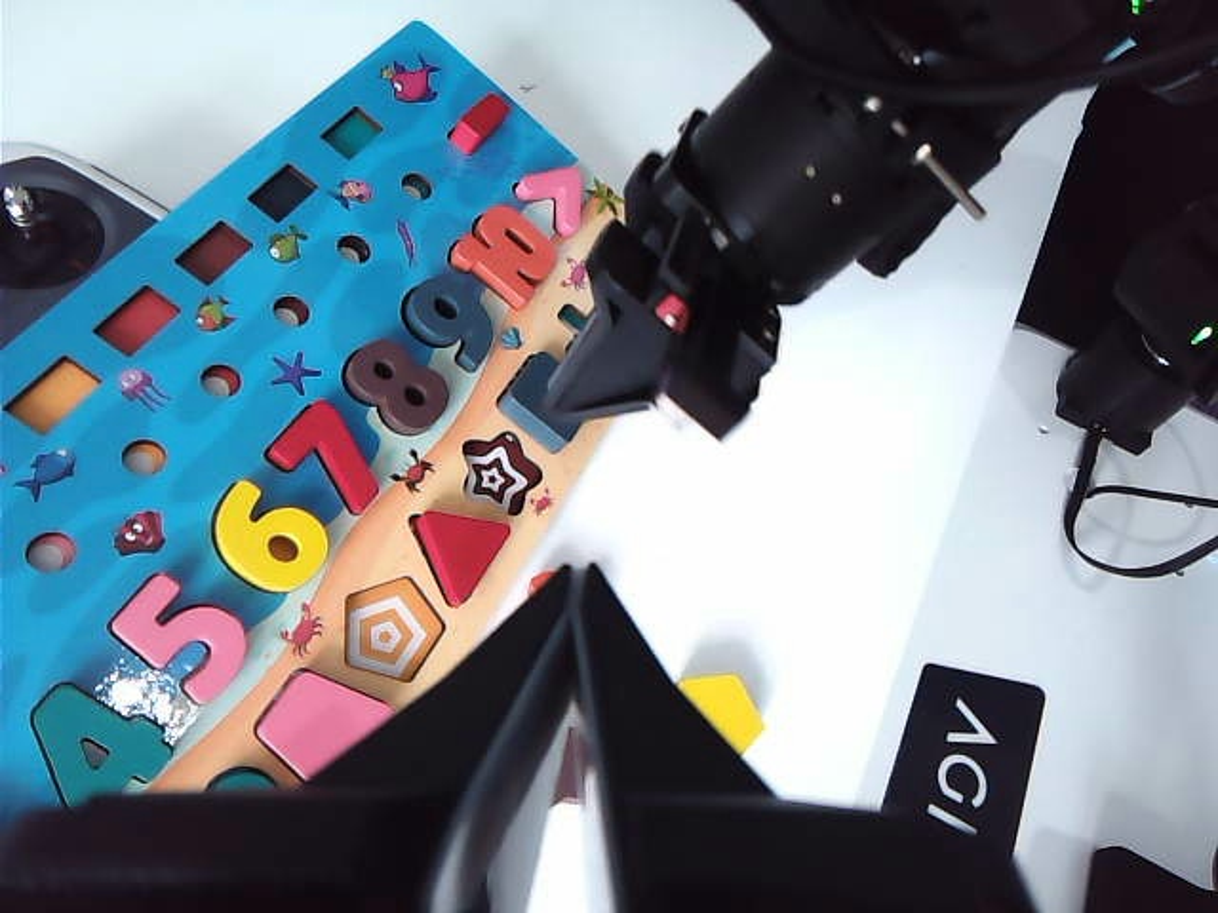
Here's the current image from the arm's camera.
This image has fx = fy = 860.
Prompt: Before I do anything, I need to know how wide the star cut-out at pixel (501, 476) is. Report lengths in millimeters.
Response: 33 mm

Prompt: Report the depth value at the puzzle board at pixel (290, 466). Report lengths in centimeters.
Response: 33.1 cm

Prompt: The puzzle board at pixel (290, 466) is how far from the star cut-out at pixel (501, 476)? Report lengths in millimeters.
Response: 85 mm

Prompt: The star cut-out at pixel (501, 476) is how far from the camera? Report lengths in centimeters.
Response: 37.2 cm

